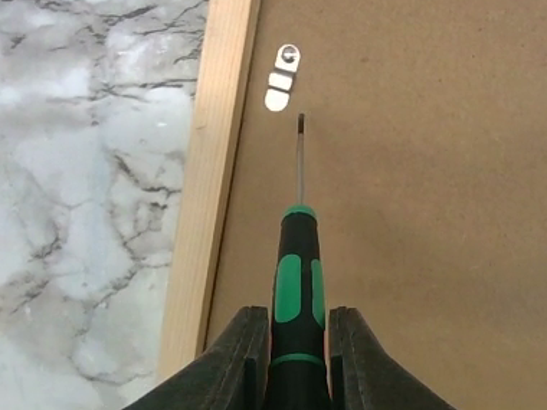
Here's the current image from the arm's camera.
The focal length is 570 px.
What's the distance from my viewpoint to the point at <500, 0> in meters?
Roughly 0.186 m from the viewpoint.
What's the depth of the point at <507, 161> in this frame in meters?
Roughly 0.192 m.
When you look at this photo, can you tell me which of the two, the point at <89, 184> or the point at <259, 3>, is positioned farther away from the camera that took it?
That would be the point at <89, 184>.
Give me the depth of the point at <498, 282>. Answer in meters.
Estimated at 0.197 m.
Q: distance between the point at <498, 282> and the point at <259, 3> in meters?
Roughly 0.131 m.
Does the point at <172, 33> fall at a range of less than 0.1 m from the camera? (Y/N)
N
